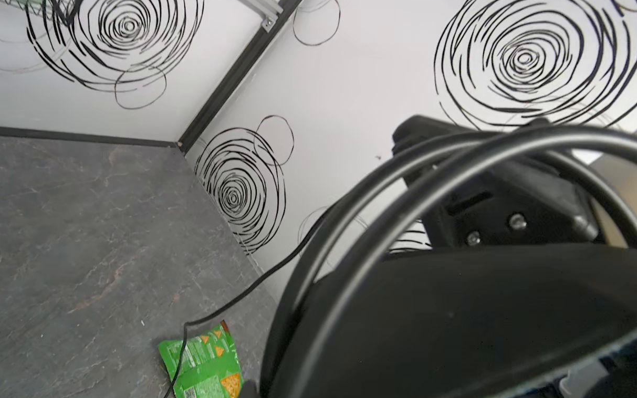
<question>Need the closer of the spot at pixel [117, 312] and the spot at pixel [84, 156] to the camera.
Options: the spot at pixel [117, 312] | the spot at pixel [84, 156]</question>
<answer>the spot at pixel [117, 312]</answer>
<question>Tell me the distance between the camera and the spot at pixel [536, 80].
Options: 103.3 cm | 160.1 cm | 66.7 cm</question>
<answer>66.7 cm</answer>
<question>The spot at pixel [203, 271] nearer to the lens than the spot at pixel [32, 313]?
Options: Yes | No</question>
<answer>No</answer>
<question>Between the spot at pixel [32, 313] and the spot at pixel [117, 312], what's the distance?
Options: 2.7 cm | 1.3 cm | 5.6 cm | 11.5 cm</question>
<answer>11.5 cm</answer>
